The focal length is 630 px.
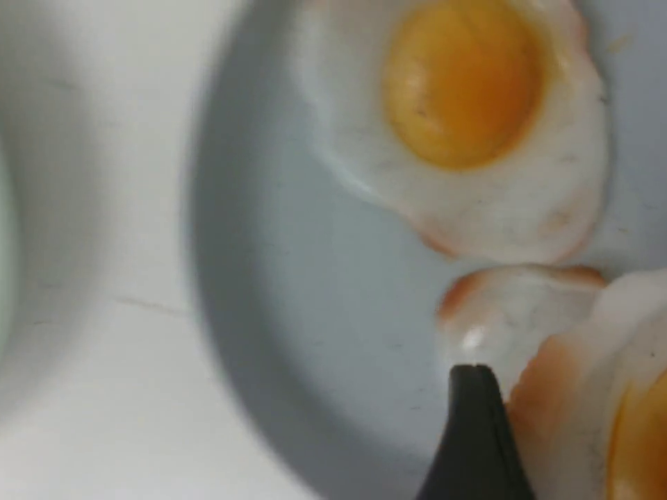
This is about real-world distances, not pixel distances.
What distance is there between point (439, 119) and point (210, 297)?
2.83 inches

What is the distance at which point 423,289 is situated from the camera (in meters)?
0.17

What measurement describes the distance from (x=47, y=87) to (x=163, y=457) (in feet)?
0.35

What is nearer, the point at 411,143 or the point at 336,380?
the point at 411,143

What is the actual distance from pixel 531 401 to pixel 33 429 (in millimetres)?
143

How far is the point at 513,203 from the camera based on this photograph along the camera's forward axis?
161mm

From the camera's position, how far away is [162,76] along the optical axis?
0.16 m

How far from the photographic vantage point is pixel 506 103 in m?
0.15

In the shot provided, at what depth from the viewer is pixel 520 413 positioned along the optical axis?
10.5cm

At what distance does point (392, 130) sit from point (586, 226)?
59 millimetres

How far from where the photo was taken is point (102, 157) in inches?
6.39

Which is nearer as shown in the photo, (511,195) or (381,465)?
(511,195)

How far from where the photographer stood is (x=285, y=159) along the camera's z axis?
15.9 centimetres

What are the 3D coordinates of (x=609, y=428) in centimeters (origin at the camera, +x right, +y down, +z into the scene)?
(4.7, 3.0, 10.5)

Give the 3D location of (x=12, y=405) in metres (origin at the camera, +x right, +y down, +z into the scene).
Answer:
(-0.088, 0.043, 0.180)

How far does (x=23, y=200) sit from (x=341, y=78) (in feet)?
0.28

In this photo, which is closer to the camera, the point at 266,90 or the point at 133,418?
the point at 266,90

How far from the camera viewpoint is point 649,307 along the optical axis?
0.11m

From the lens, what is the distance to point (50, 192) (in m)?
0.16

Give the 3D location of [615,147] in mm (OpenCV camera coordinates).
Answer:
(73, -27, 161)

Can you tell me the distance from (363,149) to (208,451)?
0.328ft
